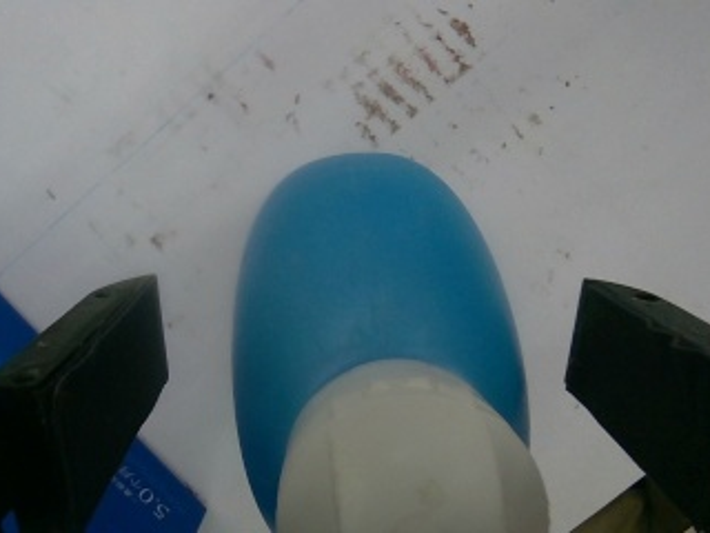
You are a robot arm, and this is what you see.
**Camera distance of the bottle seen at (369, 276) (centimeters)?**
About 7.7 cm

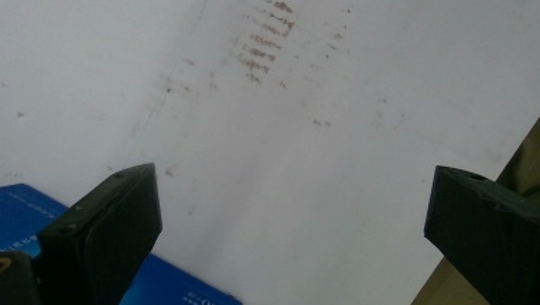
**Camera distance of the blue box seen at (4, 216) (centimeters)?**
About 23.4 cm

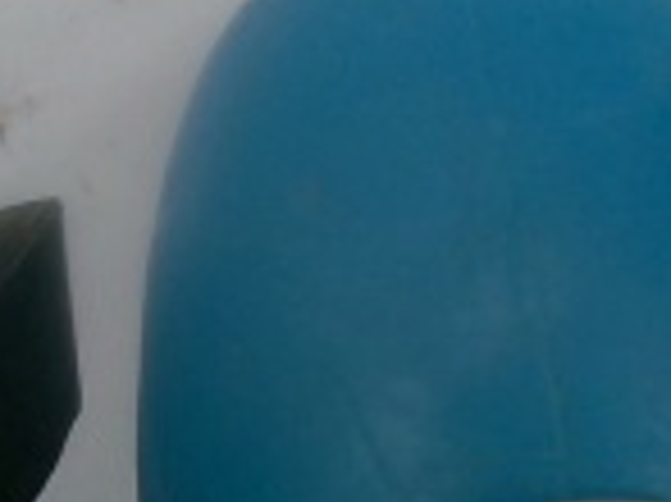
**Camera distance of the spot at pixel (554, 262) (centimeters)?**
About 7.2 cm

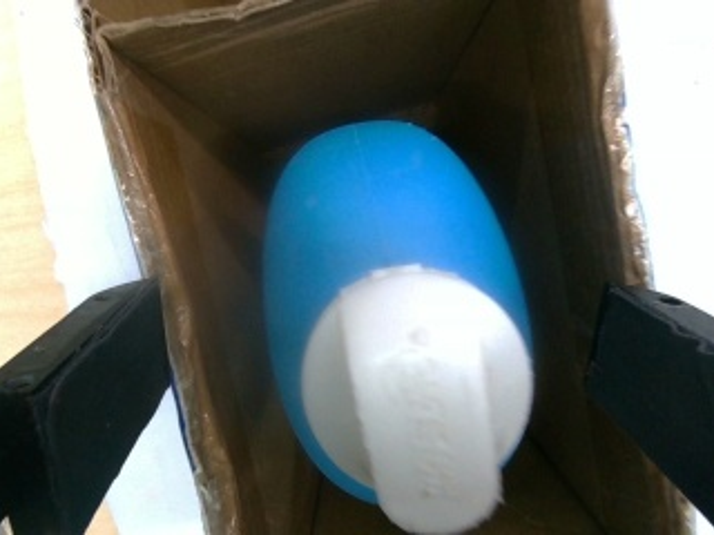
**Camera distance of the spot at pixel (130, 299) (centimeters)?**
About 8.0 cm

